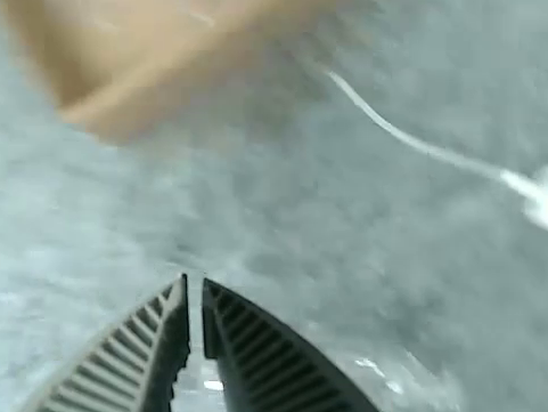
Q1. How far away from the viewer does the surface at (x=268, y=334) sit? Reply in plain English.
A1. 11.2 centimetres or so.

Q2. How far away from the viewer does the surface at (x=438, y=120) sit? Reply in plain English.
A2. 23.6 centimetres or so.

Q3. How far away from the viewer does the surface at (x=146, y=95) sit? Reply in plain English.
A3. 23.7 centimetres or so.

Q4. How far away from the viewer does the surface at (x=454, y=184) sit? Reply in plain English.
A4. 23.6 centimetres or so.

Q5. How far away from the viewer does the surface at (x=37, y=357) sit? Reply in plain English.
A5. 25.2 centimetres or so.

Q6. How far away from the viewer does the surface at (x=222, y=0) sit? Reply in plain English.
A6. 25.1 centimetres or so.

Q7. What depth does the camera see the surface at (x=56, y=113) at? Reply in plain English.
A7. The camera is 26.0 centimetres from the surface at (x=56, y=113).

